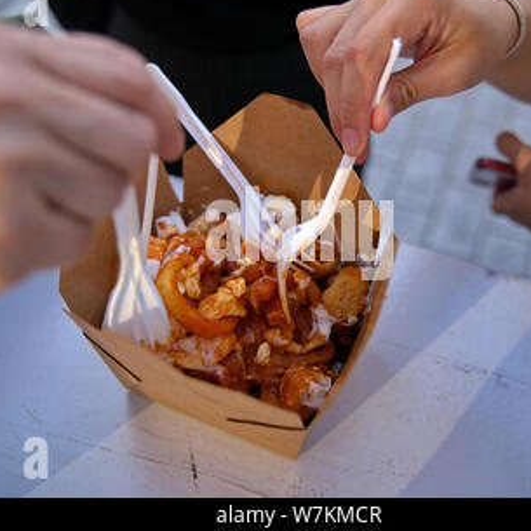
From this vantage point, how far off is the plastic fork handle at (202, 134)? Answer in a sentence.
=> The depth is 35.6 cm.
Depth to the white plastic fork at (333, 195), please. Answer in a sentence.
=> Its depth is about 34.0 cm.
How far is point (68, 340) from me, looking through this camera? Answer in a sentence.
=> The camera is 42.3 cm from point (68, 340).
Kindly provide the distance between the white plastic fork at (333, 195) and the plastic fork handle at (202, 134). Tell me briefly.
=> Approximately 7.6 cm.
